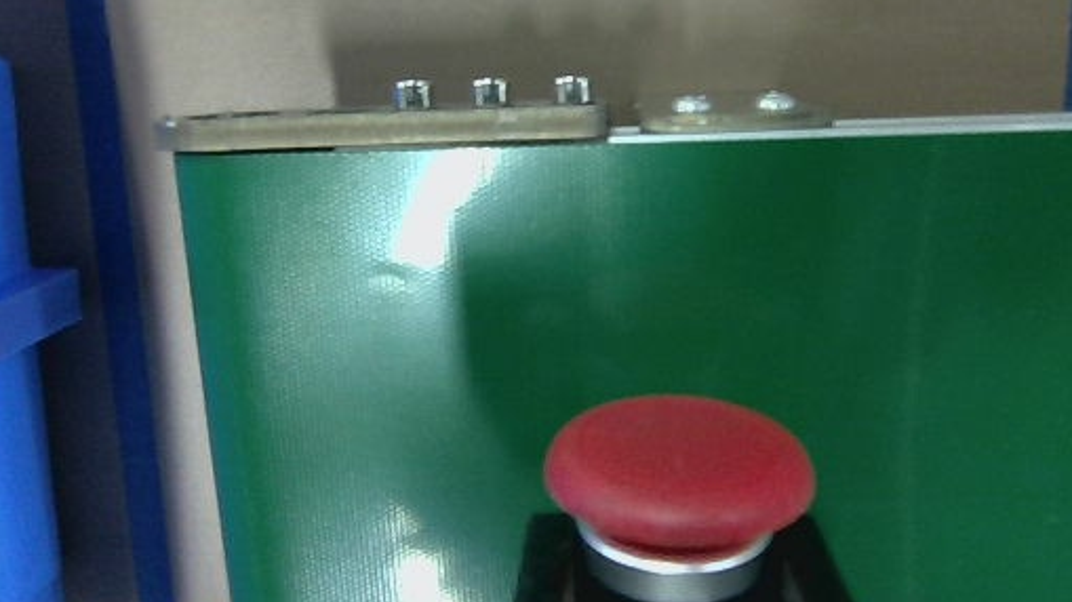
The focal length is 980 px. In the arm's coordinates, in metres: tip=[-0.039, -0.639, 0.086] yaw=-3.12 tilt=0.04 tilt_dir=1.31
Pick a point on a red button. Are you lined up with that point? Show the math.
Red button: at (677, 476)
Where the gripper would land: (685, 572)
Gap right in the image ≈ -0.003 m
Gap up in the image ≈ 0.023 m
Image right, in the arm's axes = (cos(yaw), sin(yaw)) = (cos(-3.12), sin(-3.12)) = (-1.000, -0.022)
Image up, in the arm's axes = (-sin(yaw), cos(yaw)) = (0.022, -1.000)
Move = gap right * image right + gap up * image up = -0.003 * (-1.000, -0.022) + 0.023 * (0.022, -1.000) = (0.004, -0.023) m
Goal = tip + move = (-0.039, -0.639) + (0.004, -0.023) = (-0.035, -0.662) m
Length of the move = sqrt(0.004^2 + (-0.023)^2) = 0.023 m
Lined up (within 0.02 m)? 0.023 >= 0.02, so no
